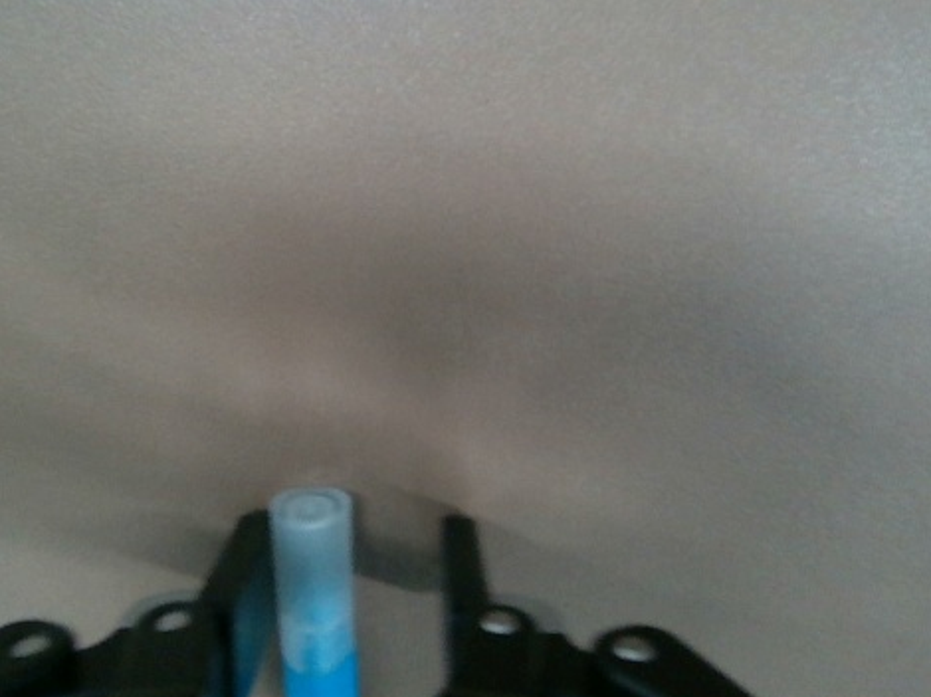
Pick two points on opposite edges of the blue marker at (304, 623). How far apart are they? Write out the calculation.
Real span: about 1.6 cm
Opposite edges: (277, 625), (354, 622)
Apparent span = sqrt((354 - 277)^2 + (625 - 622)^2) = 77 px
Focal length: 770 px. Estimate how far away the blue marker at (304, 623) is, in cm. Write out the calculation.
Depth = focal length * real span / apparent span = 770 * 1.6 / 77 = 16.0 cm
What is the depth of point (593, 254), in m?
0.142
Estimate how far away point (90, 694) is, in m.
0.107
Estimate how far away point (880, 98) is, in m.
0.133
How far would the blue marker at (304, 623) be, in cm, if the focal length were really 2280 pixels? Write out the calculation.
Depth = focal length * real span / apparent span = 2280 * 1.6 / 77 = 47.4 cm
